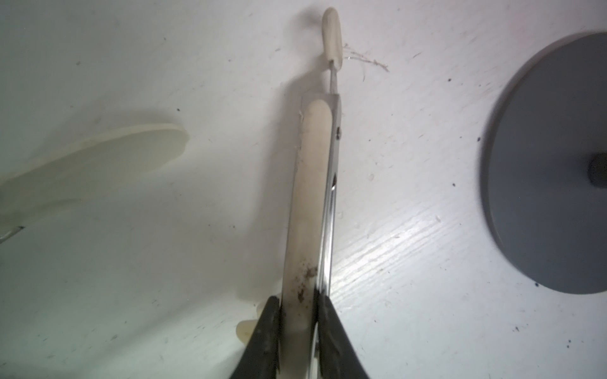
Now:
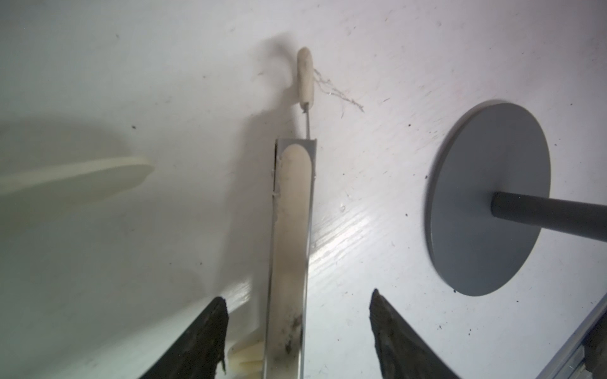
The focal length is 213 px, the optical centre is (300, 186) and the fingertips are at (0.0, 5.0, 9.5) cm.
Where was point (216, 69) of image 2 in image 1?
[240, 51]
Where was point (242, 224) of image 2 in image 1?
[269, 191]
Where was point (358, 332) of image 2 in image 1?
[400, 316]
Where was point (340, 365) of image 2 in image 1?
[379, 350]
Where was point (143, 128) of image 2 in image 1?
[185, 109]
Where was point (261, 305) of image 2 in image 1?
[282, 258]
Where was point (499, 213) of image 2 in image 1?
[601, 182]
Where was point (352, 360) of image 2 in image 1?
[394, 348]
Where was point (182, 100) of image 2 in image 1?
[213, 83]
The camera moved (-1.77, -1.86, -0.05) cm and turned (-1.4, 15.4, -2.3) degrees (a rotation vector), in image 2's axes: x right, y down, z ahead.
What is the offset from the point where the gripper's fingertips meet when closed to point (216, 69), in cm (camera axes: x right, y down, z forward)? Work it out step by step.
Same point in image 1: (240, 51)
Lens distortion: small
Corrected for the turn = (240, 51) rotated by (1.4, -15.4, 2.3) degrees = (176, 23)
Parallax in y = 23 - 69 = -46 px
Pixels from centre = 23 - 186 = -163 px
Depth = (focal length · move down - pixels from centre · move ahead) / parallax = (213 · (-1.86) - (-163) · (-0.05)) / (-46) = (-396.18 - 8.15) / (-46) = -404.33 / (-46) = 8.8 cm
Right of the camera ≈ -3.4 cm
Down from the camera ≈ -4.5 cm
Offset = (right, down, depth) - fingertips = (-3.4, -4.5, 8.8) - (0.0, 5.0, 9.5) = (-3.4, -9.5, -0.7) cm
Between the fingers? no
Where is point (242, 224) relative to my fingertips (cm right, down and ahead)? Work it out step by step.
Same point in image 1: (269, 191)
Lens distortion: small, but non-square pixels can throw off triangulation
Depth ≈ 10.6 cm
Right of the camera ≈ -2.9 cm
Down from the camera ≈ 1.7 cm
Offset = (right, down, depth) - fingertips = (-2.9, 1.7, 10.6) - (0.0, 5.0, 9.5) = (-2.9, -3.3, 1.1) cm
Between the fingers? no
